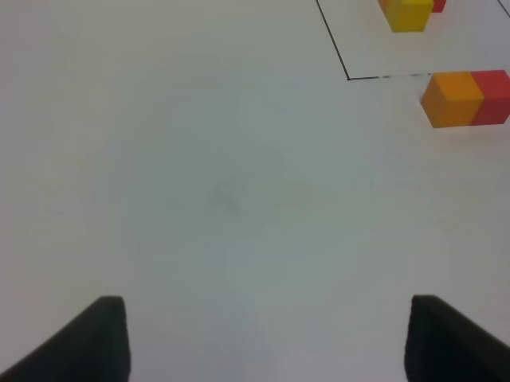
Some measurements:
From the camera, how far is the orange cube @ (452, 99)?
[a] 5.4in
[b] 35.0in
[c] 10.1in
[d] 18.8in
d

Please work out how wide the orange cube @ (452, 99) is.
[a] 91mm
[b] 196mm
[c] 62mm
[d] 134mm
c

